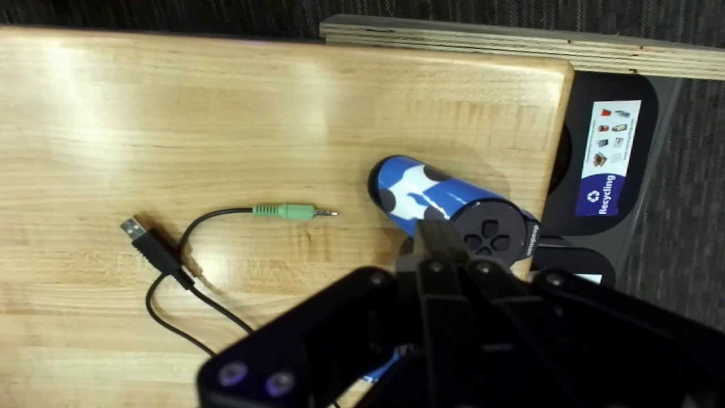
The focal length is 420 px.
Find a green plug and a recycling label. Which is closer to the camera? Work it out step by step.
Green plug: at (286, 211), depth ≈ 24.8 cm
Recycling label: at (607, 161), depth ≈ 72.9 cm
Compare the depths: 24.8 < 72.9
Closer to the camera: green plug
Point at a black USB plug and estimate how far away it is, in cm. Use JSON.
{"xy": [156, 252], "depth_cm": 25.4}
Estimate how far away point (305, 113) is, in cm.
23.6
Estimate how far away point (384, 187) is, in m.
0.23
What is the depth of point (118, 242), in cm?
26.7
